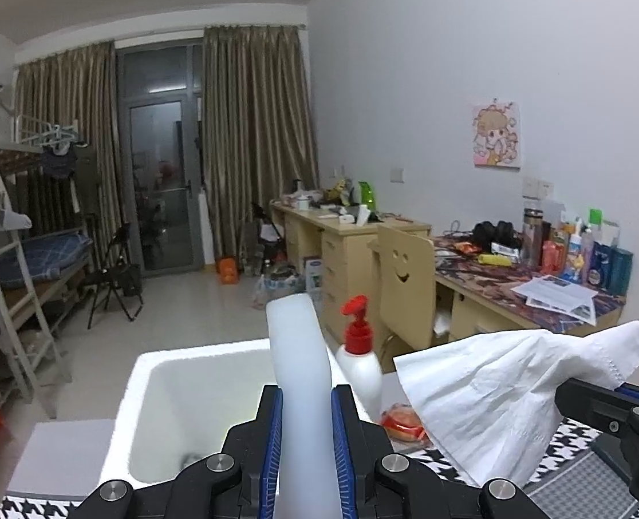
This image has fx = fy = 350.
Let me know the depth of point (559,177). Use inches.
around 43.8 in

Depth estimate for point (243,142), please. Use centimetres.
around 349.1 cm

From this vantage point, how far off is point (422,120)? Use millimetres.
around 1921 mm

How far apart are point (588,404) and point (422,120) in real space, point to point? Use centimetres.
around 207.7 cm

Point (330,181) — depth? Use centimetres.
around 345.8 cm

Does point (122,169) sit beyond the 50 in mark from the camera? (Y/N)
Y

